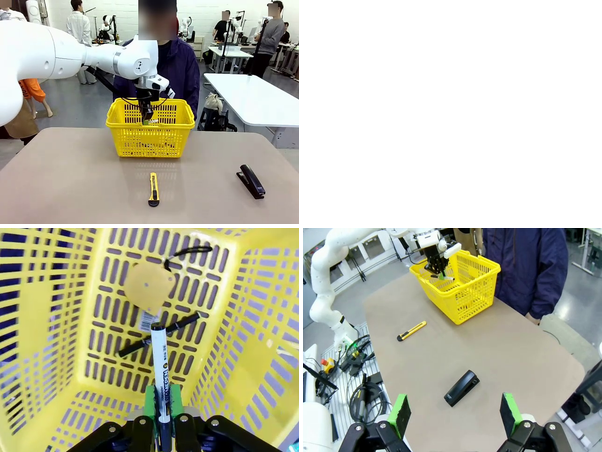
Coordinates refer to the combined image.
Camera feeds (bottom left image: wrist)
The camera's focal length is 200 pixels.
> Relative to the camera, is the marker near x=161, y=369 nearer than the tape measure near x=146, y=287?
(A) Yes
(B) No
A
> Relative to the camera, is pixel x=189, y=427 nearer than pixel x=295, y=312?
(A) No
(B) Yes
B
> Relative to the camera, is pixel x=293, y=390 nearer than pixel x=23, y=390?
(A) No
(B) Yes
B
